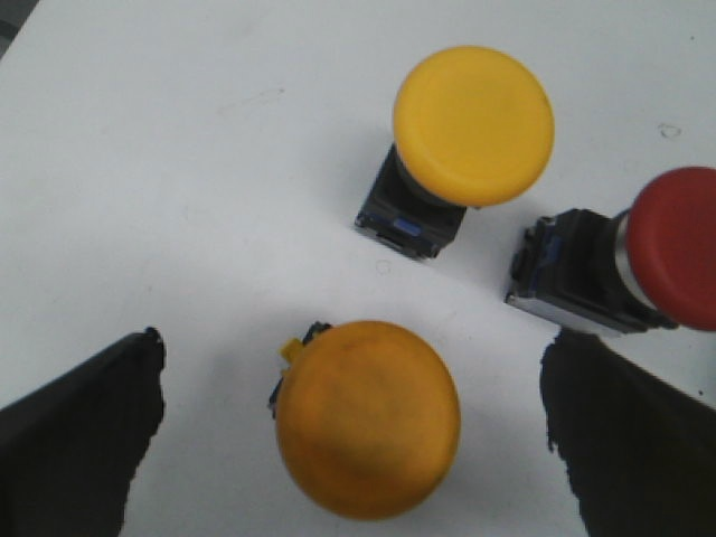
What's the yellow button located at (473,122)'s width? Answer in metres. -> roughly 0.037 m
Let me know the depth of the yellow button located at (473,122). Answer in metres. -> roughly 0.126 m
